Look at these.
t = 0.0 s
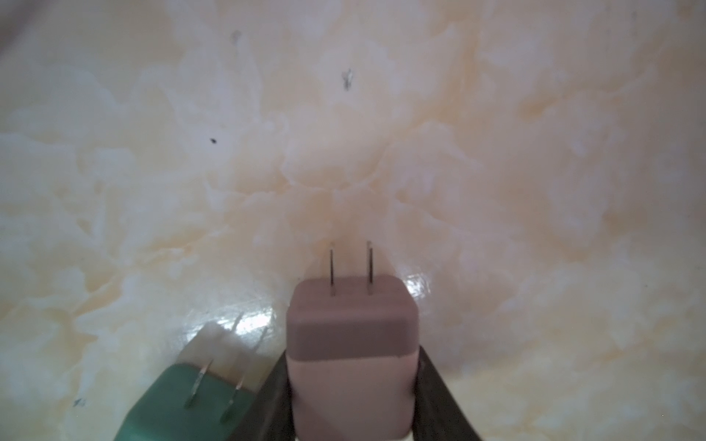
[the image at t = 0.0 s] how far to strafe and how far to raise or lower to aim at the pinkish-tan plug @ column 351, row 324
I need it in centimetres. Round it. left: 0 / up: 3
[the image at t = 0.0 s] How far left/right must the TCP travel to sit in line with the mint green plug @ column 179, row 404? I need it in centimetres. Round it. left: 6
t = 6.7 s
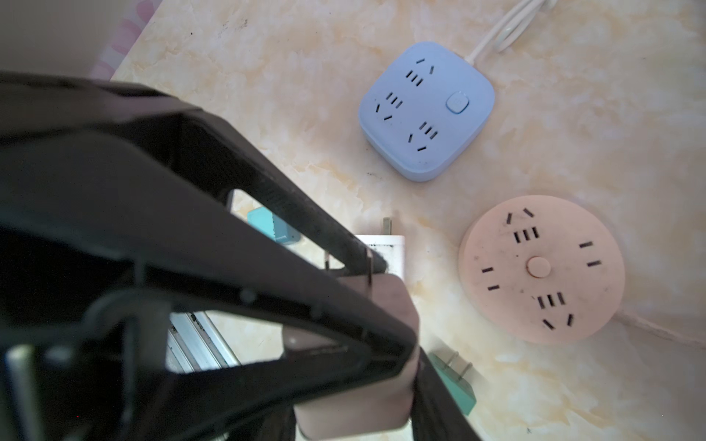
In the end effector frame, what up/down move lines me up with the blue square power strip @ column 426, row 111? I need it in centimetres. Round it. up: 7
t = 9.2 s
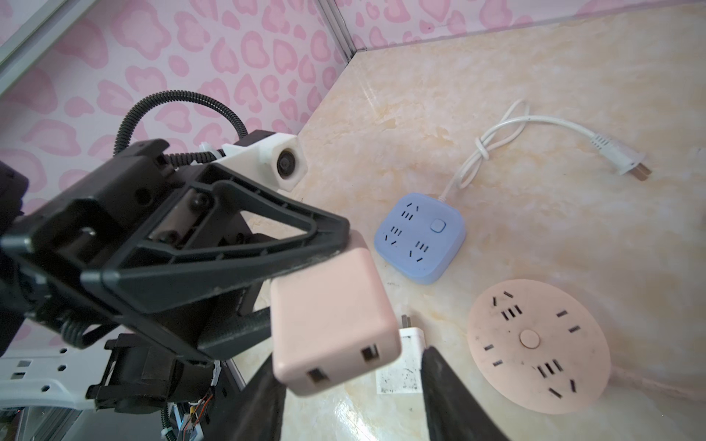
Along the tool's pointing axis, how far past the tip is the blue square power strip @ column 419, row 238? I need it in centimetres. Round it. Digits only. 21
